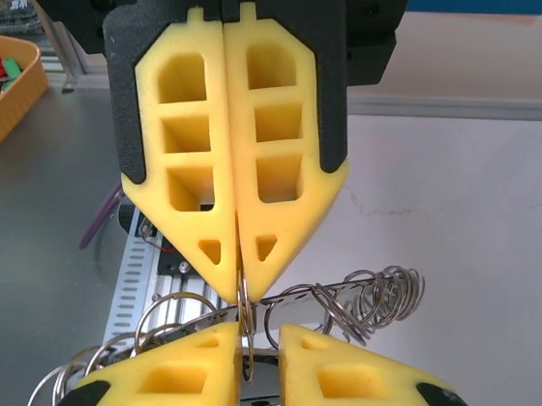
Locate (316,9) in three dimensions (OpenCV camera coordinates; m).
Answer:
(0.010, -0.040, 0.079)

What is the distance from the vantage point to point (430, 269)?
50.2 centimetres

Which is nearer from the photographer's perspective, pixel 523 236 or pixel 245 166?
pixel 245 166

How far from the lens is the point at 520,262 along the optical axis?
514mm

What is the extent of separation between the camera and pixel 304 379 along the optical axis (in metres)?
0.07

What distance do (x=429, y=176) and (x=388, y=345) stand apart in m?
0.28

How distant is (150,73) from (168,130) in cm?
1.2

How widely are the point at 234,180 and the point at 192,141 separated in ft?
0.05

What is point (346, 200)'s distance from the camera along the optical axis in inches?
21.90

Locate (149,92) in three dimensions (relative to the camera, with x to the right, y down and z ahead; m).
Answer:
(-0.026, -0.024, 0.081)

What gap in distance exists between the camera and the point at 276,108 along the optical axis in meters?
0.08

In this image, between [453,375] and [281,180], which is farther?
[453,375]

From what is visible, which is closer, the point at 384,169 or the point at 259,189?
the point at 259,189

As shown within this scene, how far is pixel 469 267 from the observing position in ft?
1.66

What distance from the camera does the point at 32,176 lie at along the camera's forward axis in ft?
1.81

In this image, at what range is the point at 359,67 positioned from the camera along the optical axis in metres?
0.13

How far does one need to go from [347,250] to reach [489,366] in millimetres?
204
